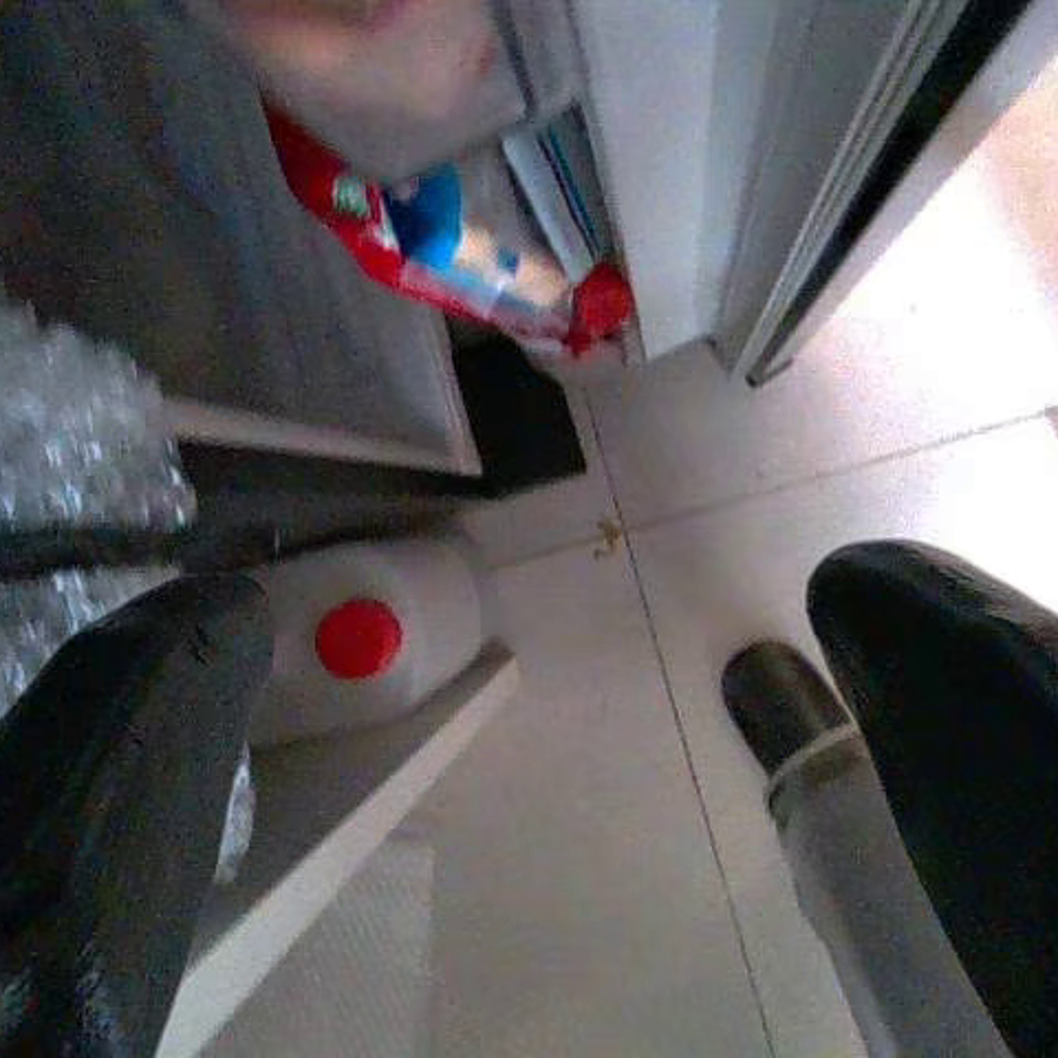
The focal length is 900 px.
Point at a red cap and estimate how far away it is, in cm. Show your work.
Location: (360, 640)
Edges: (316, 639), (402, 639)
Size in the image = 402 - 316 = 86 px
Real size: about 4.8 cm
Distance from the camera = focal length * real size / size in the image = 900 * 4.8 / 86 = 50.2 cm
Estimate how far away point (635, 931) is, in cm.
67.6
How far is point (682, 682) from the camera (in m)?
0.674
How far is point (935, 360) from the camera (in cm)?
63.5
